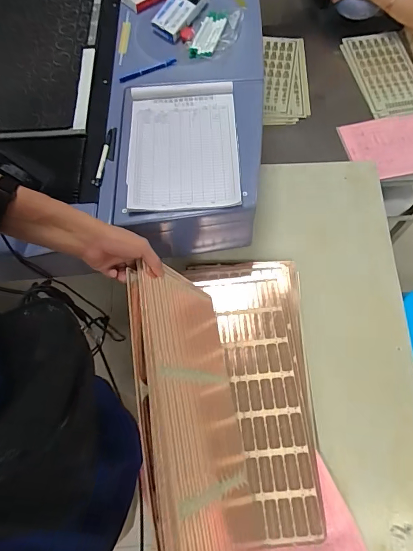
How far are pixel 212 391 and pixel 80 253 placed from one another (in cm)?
40.4

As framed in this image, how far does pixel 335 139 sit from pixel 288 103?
200 mm

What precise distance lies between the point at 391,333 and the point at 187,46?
0.825 metres

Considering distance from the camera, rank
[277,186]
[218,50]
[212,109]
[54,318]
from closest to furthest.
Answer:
[54,318] < [212,109] < [218,50] < [277,186]

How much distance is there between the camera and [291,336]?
773mm

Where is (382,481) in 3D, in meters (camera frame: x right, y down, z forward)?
(0.339, 0.398, 0.705)

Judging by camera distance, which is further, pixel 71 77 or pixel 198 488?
pixel 71 77

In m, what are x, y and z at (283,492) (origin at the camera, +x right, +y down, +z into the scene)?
(0.138, 0.389, 0.655)

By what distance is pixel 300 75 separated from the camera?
47.48 inches

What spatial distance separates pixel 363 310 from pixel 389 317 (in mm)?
57

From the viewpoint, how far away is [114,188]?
71.1 centimetres

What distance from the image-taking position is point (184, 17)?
891mm

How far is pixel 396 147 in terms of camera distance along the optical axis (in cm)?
110.3

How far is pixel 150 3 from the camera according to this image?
905mm

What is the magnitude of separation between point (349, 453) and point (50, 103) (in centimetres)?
97.5

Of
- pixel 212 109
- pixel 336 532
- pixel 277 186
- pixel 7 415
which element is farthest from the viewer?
pixel 277 186

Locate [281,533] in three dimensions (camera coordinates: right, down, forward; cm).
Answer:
(12.9, 44.6, 63.2)

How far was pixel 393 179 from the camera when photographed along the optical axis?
3.477 feet

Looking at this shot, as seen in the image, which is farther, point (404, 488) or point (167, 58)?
point (167, 58)

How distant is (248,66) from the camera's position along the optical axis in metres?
0.823

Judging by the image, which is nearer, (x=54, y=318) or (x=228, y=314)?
(x=54, y=318)

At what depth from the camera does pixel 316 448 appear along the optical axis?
68.7 cm

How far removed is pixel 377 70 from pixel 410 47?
30.5cm
